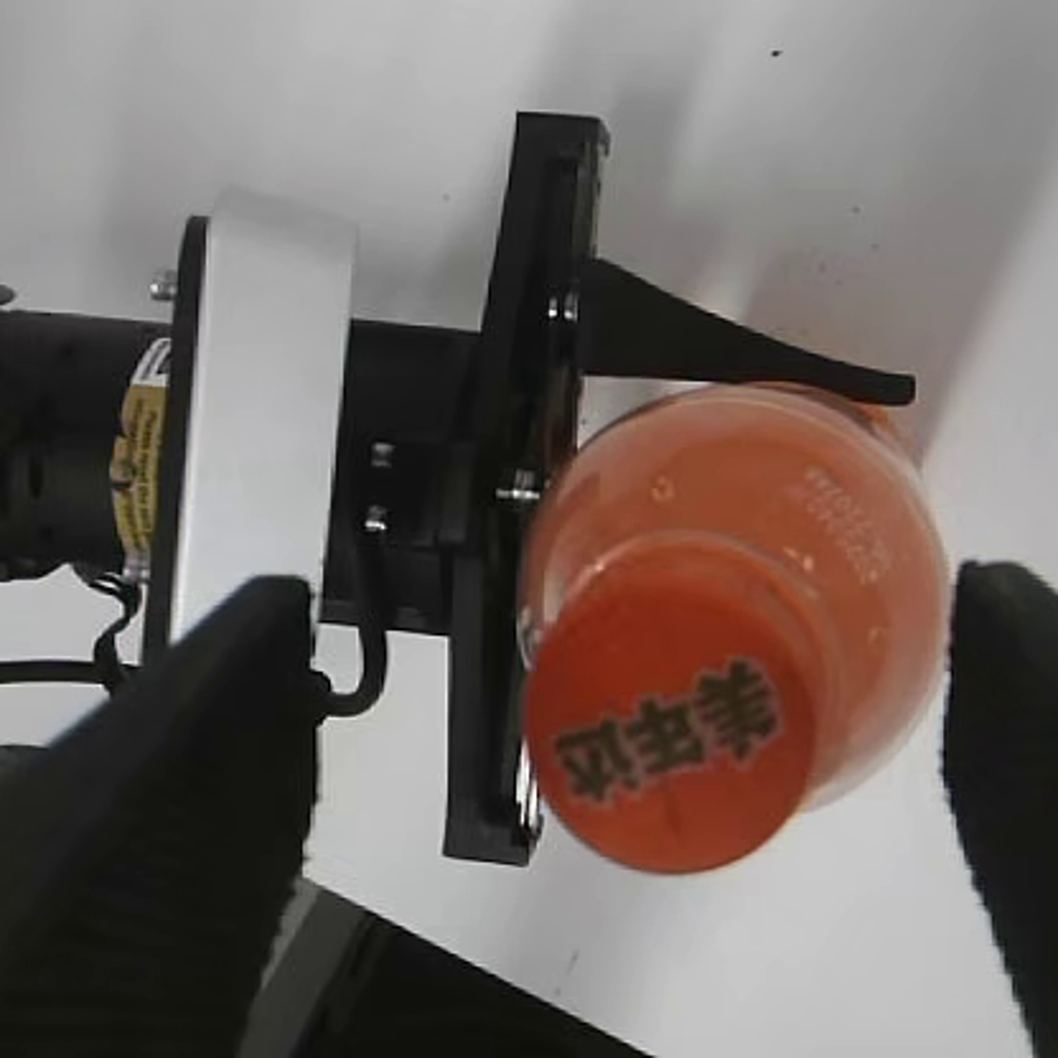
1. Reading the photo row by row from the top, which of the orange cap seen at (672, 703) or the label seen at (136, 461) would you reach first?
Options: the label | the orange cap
the label
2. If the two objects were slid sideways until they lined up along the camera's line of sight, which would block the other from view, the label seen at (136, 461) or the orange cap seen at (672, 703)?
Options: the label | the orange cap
the orange cap
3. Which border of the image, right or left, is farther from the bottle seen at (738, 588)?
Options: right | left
left
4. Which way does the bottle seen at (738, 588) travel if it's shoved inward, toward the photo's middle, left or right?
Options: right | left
left
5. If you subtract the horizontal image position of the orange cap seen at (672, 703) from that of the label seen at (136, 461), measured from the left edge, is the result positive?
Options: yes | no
no
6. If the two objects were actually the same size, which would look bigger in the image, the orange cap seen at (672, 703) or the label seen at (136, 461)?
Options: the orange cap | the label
the orange cap
